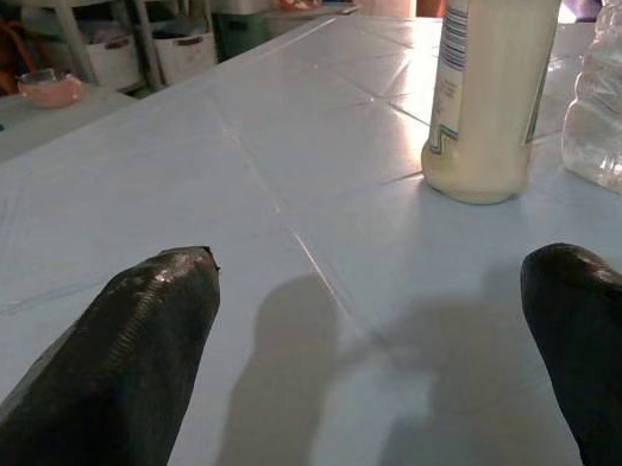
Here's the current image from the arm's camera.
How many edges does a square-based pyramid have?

A square-based pyramid has eight edges.

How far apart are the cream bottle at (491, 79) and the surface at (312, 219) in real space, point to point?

9.1 centimetres.

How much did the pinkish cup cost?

I can't tell its price from the photo.

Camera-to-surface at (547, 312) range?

8.7 centimetres.

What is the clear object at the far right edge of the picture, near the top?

A clear plastic bottle

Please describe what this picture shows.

Two dark gripper fingers reach over a pale, shiny table surface with a bottle of cream-coloured contents and a clear plastic container on it, and storage bins and a pinkish cup in the background.

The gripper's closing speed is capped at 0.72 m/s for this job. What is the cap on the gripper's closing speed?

0.72 m/s

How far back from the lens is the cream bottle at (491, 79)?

18.0 centimetres.

